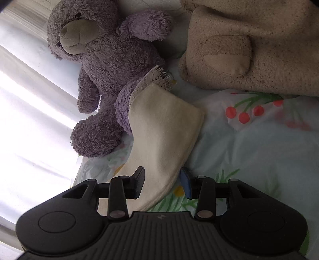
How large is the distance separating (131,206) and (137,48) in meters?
0.276

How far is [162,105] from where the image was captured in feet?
0.571

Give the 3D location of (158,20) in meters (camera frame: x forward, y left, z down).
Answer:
(0.190, 0.004, -0.186)

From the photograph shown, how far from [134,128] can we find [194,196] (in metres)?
0.132

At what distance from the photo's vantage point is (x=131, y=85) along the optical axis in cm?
24.3

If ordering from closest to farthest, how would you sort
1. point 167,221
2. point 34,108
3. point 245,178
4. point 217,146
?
point 167,221, point 245,178, point 217,146, point 34,108

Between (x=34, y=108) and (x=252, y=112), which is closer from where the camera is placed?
(x=252, y=112)

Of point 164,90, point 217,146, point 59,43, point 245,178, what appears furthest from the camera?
point 59,43

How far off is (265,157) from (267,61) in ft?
0.277

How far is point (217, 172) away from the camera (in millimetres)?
127

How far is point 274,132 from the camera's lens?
99 millimetres

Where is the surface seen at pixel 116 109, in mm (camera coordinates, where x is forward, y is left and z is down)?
(251, 77, -44)

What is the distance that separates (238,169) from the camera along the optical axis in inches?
4.44

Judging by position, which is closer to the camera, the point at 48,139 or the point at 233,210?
the point at 233,210

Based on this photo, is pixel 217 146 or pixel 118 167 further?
pixel 118 167

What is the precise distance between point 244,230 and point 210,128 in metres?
0.119

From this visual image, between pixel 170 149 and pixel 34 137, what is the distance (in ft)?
1.614

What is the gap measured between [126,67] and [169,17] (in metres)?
0.131

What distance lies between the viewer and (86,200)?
63 mm

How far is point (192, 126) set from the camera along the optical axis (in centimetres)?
16.1

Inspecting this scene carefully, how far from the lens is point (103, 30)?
22.6cm

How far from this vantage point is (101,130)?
276mm

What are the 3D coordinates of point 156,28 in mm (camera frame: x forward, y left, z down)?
(196, 7, -172)
